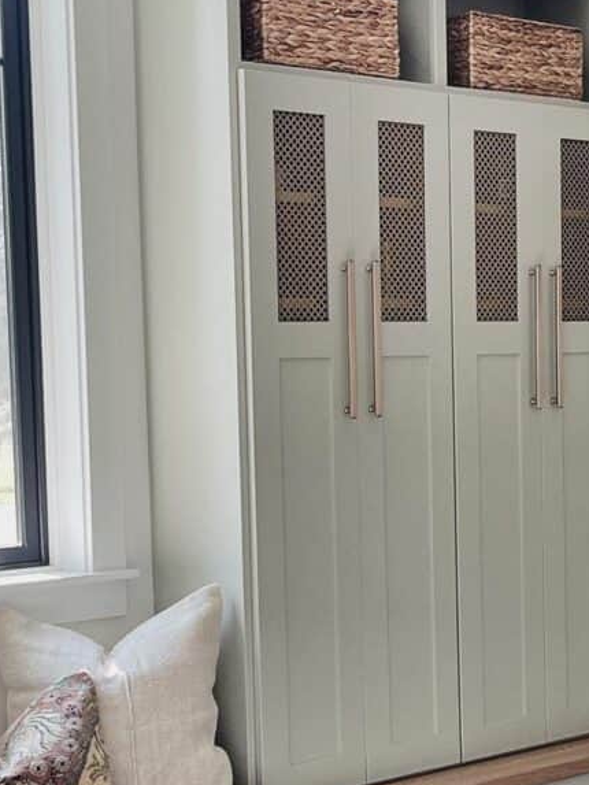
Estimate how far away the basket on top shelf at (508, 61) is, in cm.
454.3
